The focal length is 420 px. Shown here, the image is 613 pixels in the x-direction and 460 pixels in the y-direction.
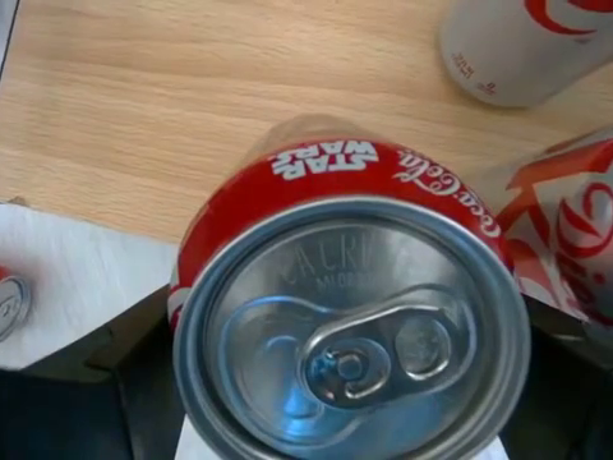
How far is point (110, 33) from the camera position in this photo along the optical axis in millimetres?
201

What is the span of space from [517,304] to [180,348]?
59 millimetres

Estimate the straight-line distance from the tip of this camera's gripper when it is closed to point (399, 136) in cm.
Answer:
11.6

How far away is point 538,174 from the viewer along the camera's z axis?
0.114m

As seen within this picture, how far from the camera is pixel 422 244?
2.80 inches

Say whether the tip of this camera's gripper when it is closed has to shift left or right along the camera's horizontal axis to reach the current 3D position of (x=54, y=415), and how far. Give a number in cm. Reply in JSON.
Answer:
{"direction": "left", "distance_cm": 3.8}

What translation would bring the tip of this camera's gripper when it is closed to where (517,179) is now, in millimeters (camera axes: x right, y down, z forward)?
(56, -34, 16)

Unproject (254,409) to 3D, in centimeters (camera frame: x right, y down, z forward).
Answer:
(-0.9, 3.2, 7.3)

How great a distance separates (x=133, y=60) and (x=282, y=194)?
17.2cm

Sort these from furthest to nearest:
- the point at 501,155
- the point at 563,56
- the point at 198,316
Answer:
1. the point at 501,155
2. the point at 563,56
3. the point at 198,316

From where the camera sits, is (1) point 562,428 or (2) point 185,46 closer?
(1) point 562,428

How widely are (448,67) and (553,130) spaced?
0.195ft

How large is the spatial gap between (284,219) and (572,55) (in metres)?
0.130

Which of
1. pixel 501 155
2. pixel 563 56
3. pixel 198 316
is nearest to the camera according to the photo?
pixel 198 316

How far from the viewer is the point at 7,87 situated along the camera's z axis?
20.0cm

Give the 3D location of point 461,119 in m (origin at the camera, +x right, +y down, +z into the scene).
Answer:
(0.074, -0.053, 0.199)

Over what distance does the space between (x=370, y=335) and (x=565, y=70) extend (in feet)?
0.451

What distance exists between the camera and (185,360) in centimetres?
7.1

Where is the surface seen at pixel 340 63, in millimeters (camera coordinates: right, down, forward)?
(16, -81, 200)

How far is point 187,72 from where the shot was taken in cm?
20.0

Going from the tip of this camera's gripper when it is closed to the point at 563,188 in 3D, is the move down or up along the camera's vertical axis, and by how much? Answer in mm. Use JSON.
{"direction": "up", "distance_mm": 28}

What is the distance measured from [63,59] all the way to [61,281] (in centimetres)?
21.6

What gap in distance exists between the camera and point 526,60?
0.150 m

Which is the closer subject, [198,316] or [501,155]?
[198,316]

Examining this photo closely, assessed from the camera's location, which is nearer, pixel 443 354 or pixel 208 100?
pixel 443 354

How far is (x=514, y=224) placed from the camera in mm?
117

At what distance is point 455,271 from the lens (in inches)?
2.85
